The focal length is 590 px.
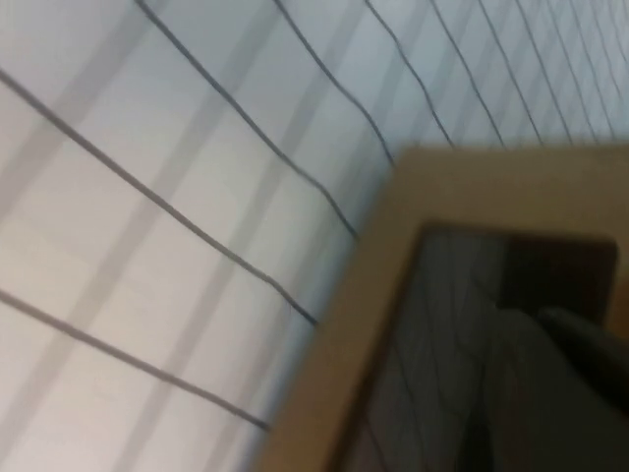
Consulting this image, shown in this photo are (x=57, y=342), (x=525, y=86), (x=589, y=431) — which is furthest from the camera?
(x=525, y=86)

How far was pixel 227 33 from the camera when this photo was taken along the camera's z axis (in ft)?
0.761

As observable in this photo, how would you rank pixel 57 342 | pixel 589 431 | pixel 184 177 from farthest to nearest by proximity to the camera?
1. pixel 184 177
2. pixel 57 342
3. pixel 589 431

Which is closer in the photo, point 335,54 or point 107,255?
point 107,255

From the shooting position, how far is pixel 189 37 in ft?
0.712

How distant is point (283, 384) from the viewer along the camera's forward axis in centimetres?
25.9

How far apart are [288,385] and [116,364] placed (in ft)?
0.286

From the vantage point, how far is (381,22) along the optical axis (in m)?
0.320

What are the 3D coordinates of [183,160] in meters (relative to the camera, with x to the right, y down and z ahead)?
(-0.045, -0.030, 0.215)

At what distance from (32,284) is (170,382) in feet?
0.204

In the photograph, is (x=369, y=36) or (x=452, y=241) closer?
(x=452, y=241)

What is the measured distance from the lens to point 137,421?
7.91 inches

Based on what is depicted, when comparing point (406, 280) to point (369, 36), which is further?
point (369, 36)

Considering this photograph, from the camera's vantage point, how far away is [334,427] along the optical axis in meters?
0.225

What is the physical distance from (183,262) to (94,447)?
67 millimetres

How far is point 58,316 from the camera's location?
17.9cm

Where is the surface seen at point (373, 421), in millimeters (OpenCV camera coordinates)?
(25, 66, 220)

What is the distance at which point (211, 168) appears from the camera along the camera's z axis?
0.226 meters

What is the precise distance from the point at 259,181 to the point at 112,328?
8.7cm

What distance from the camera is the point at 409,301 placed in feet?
0.782

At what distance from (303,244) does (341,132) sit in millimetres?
63

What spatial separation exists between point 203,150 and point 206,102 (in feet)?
0.060

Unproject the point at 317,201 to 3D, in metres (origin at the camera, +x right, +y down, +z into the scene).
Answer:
(0.005, -0.020, 0.278)
